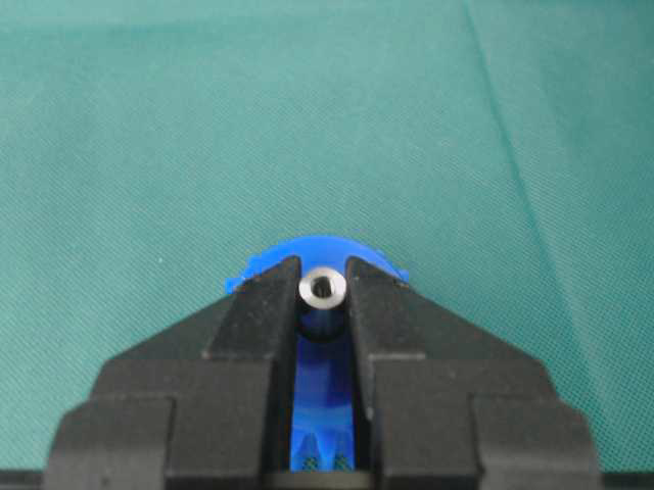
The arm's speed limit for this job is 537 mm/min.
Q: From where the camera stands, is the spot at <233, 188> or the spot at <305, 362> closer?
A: The spot at <305, 362> is nearer the lens.
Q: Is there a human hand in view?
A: No, there isn't.
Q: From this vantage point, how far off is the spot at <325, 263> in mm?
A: Somewhere near 176 mm.
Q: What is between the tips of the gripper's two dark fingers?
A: A small silvery cylindrical piece with a dark hole in its end is between the fingertips.
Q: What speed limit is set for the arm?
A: 537 mm/min
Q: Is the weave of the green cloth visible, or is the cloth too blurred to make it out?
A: The fine weave of the green cloth is visible.
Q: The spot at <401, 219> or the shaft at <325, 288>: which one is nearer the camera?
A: The shaft at <325, 288>, it seems.
